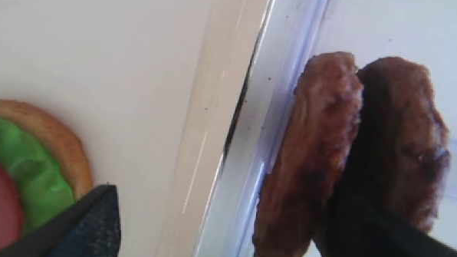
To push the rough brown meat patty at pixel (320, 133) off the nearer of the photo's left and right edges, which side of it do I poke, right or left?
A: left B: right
A: left
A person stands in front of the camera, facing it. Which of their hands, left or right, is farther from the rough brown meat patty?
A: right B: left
A: right
